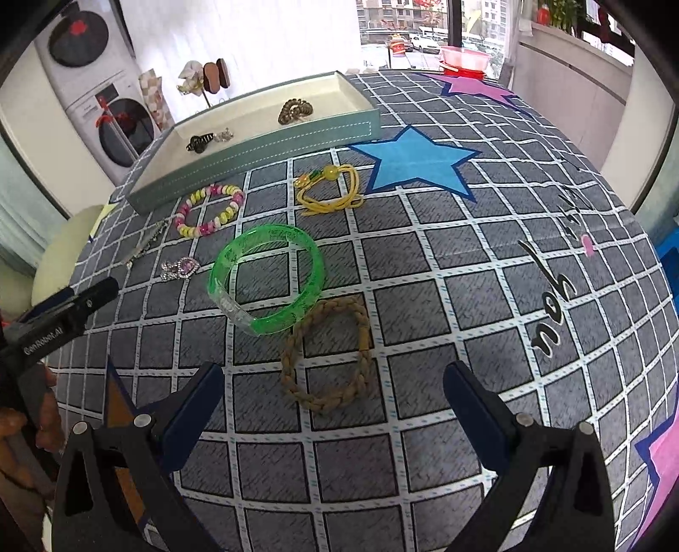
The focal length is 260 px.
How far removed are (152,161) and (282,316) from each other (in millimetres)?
321

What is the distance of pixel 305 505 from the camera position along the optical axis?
0.096m

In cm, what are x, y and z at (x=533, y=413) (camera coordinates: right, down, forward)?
(10.8, 6.6, 9.7)

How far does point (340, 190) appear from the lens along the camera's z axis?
0.644ft

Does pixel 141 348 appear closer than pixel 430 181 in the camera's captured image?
Yes

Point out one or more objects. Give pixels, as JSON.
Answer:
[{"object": "green bangle", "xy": [265, 278]}, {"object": "braided band", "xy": [327, 357]}]

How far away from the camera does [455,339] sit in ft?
0.417

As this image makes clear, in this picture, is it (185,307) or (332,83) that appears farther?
(332,83)

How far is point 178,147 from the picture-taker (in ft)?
1.057

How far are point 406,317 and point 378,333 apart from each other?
1.8 centimetres

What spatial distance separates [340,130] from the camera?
0.215 meters

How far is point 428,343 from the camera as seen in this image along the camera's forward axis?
0.129 metres

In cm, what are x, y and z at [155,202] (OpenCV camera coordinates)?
(-19.9, -9.8, 23.3)

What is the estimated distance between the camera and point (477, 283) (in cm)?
14.0

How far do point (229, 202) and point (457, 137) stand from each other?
24.3cm

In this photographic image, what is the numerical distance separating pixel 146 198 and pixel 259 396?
0.250 meters

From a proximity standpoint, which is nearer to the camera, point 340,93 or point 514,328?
point 514,328

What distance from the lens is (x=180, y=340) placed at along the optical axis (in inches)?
5.99
